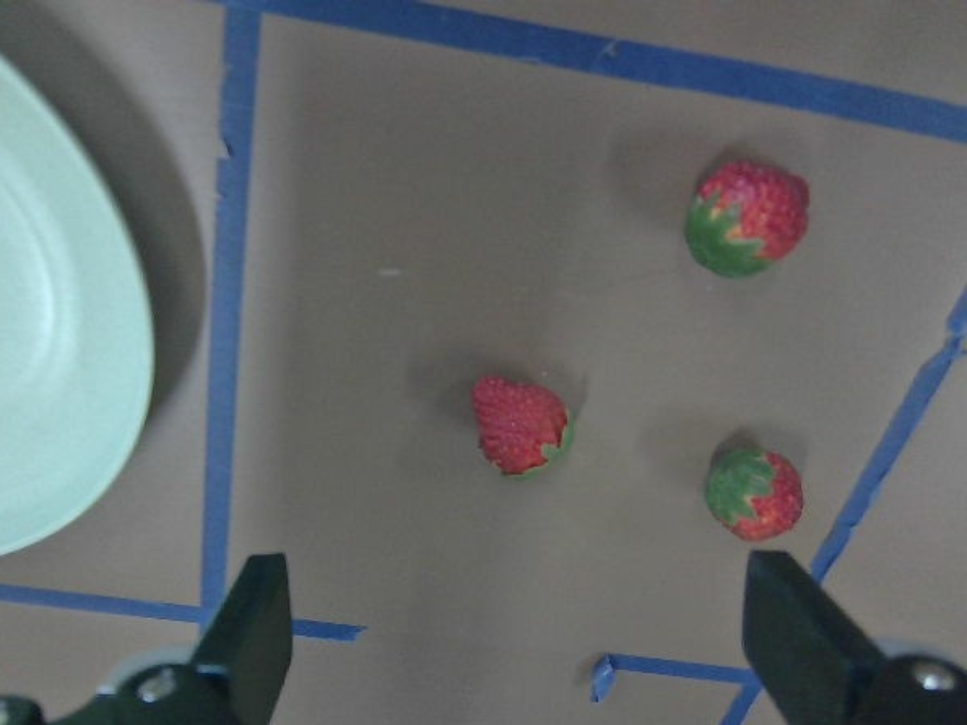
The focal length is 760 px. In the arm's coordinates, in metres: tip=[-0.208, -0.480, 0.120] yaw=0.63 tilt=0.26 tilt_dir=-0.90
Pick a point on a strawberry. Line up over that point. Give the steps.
Strawberry: pixel (748, 212)
Spot straight below the gripper: (496, 360)
Error right in the image ≈ 0.066 m
Error up in the image ≈ 0.056 m
Image right, in the arm's axes = (cos(yaw), sin(yaw)) = (cos(0.63), sin(0.63)) = (0.808, 0.589)
Image up, in the arm's axes = (-sin(yaw), cos(yaw)) = (-0.589, 0.808)
Move = error right × image right + error up × image up = 0.066 × (0.808, 0.589) + 0.056 × (-0.589, 0.808) = (0.020, 0.084) m
New position = tip + move = (-0.208, -0.480) + (0.020, 0.084) = (-0.188, -0.396) m
Distance to move = √(0.020² + 0.084²) = 0.086 m
Lined up before the move (within 0.02 m)? 0.086 ≥ 0.02, so no
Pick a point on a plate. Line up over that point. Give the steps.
Plate: pixel (41, 342)
Spot straight below the gripper: (496, 360)
Error right in the image ≈ -0.145 m
Error up in the image ≈ 0.014 m
Image right, in the arm's axes = (cos(yaw), sin(yaw)) = (cos(0.63), sin(0.63)) = (0.808, 0.589)
Image up, in the arm's axes = (-sin(yaw), cos(yaw)) = (-0.589, 0.808)
Move = error right × image right + error up × image up = -0.145 × (0.808, 0.589) + 0.014 × (-0.589, 0.808) = (-0.125, -0.074) m
New position = tip + move = (-0.208, -0.480) + (-0.125, -0.074) = (-0.333, -0.554) m
Distance to move = √((-0.125)² + (-0.074)²) = 0.145 m
Lined up before the move (within 0.02 m)? 0.145 ≥ 0.02, so no
